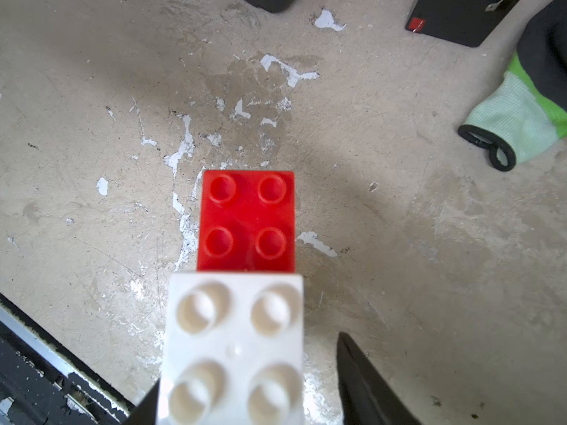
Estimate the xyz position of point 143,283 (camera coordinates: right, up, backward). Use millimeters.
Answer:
(-126, -60, -207)

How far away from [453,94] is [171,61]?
27.9 cm

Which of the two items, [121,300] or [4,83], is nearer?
[121,300]

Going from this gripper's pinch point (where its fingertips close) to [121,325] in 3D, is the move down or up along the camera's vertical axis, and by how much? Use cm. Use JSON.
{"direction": "down", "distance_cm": 4.3}

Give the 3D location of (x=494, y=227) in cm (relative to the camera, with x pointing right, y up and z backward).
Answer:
(17.6, -1.1, -21.3)

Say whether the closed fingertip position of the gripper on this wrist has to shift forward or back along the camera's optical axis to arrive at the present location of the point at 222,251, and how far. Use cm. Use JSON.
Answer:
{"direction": "back", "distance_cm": 2.1}

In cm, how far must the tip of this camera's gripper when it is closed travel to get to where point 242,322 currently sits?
4.6

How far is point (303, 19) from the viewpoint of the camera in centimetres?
24.9

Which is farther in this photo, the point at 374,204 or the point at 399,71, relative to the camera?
the point at 399,71

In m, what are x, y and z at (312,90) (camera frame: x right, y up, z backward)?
(0.027, 0.112, -0.236)

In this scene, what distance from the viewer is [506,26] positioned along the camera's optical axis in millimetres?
244

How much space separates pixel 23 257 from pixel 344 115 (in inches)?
13.04

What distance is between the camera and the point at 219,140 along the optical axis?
22.8cm

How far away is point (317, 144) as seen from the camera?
22.6 centimetres

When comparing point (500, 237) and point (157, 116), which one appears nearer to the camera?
point (500, 237)

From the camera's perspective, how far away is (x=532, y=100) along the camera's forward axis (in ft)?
0.67

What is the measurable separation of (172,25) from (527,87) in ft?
1.09

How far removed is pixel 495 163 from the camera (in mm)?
212

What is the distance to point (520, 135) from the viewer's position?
8.04 inches

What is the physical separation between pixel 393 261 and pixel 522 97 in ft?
0.53

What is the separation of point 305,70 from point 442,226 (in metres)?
0.18

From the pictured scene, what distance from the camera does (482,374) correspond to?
0.19 meters

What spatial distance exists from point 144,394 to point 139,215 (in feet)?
0.47

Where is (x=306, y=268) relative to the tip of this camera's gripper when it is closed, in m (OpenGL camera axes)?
(0.025, 0.005, -0.113)

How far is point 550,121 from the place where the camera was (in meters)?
0.20
